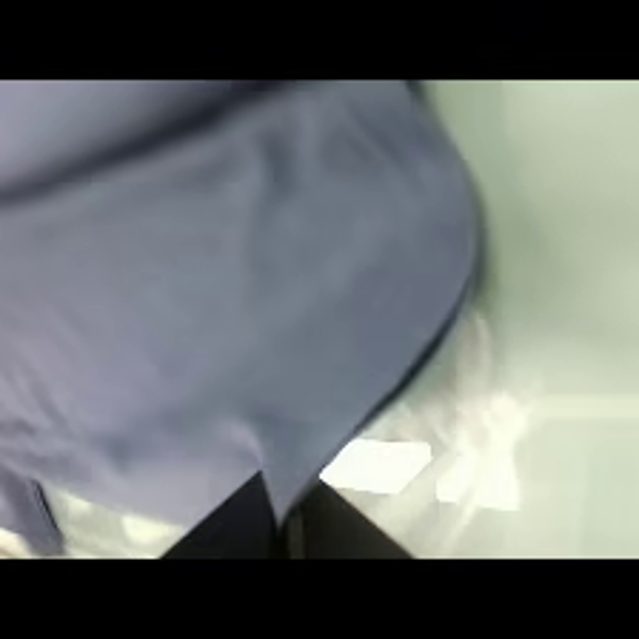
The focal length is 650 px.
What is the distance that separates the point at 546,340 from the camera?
0.611 ft

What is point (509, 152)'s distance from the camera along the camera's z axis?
0.17m

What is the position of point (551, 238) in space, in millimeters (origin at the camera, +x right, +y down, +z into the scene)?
(72, -31, 172)

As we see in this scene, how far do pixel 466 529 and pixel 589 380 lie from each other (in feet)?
0.27

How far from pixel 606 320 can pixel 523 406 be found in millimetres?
40

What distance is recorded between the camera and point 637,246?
15.9 centimetres

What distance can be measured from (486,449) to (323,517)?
89mm

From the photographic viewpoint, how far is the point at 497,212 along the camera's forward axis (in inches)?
7.07

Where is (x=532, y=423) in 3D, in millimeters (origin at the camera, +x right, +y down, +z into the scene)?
(78, 21, 202)

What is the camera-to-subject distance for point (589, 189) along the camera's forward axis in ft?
0.53

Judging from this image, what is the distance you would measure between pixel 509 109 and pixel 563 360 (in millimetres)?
70

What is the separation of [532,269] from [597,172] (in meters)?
0.03

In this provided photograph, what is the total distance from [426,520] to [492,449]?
49 millimetres

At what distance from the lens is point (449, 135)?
0.590 ft

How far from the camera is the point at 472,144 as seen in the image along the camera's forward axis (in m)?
0.18

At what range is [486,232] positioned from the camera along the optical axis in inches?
7.27

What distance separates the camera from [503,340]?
0.20 metres

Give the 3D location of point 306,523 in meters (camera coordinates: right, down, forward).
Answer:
(0.007, 0.040, 0.155)
